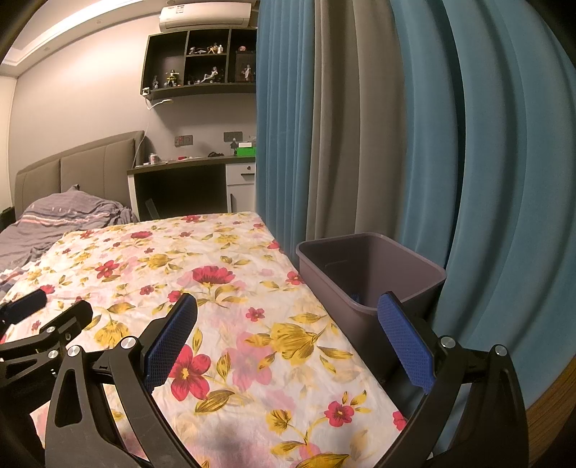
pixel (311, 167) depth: 25.5 inches
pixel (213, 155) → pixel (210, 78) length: 28.2 inches
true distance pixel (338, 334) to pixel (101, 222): 59.2 inches
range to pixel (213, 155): 73.1 inches
